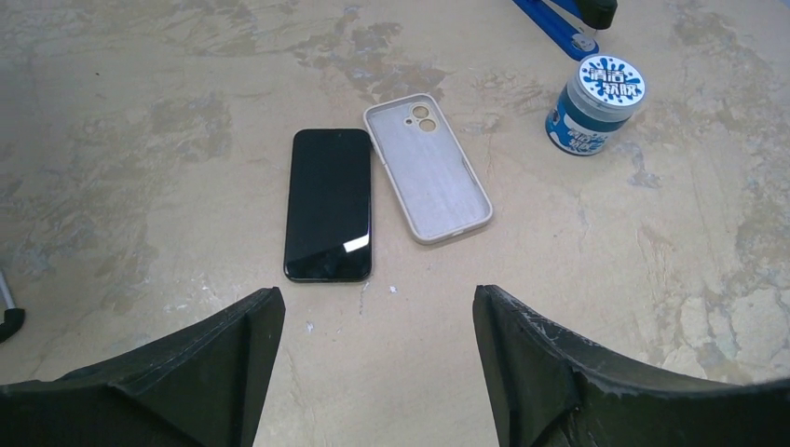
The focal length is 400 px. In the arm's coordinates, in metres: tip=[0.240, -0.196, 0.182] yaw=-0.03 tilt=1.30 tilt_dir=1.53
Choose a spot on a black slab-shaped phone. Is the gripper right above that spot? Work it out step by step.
Black slab-shaped phone: pixel (327, 228)
Where the gripper would land: (376, 364)
Gap right in the image ≈ -0.044 m
Gap up in the image ≈ 0.107 m
Image right, in the arm's axes = (cos(yaw), sin(yaw)) = (cos(-0.03), sin(-0.03)) = (1.000, -0.030)
Image up, in the arm's axes = (-sin(yaw), cos(yaw)) = (0.030, 1.000)
Move = gap right × image right + gap up × image up = -0.044 × (1.000, -0.030) + 0.107 × (0.030, 1.000) = (-0.041, 0.108) m
Goal = tip + move = (0.240, -0.196) + (-0.041, 0.108) = (0.199, -0.088) m
Distance to move = √((-0.041)² + 0.108²) = 0.116 m
Lined up (within 0.02 m)? 0.116 ≥ 0.02, so no
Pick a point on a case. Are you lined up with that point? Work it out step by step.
Case: pixel (445, 204)
Where the gripper would land: (376, 364)
Gap right in the image ≈ 0.058 m
Gap up in the image ≈ 0.136 m
Image right, in the arm's axes = (cos(yaw), sin(yaw)) = (cos(-0.03), sin(-0.03)) = (1.000, -0.030)
Image up, in the arm's axes = (-sin(yaw), cos(yaw)) = (0.030, 1.000)
Move = gap right × image right + gap up × image up = 0.058 × (1.000, -0.030) + 0.136 × (0.030, 1.000) = (0.062, 0.134) m
Goal = tip + move = (0.240, -0.196) + (0.062, 0.134) = (0.302, -0.062) m
Distance to move = √(0.062² + 0.134²) = 0.148 m
Lined up (within 0.02 m)? 0.148 ≥ 0.02, so no
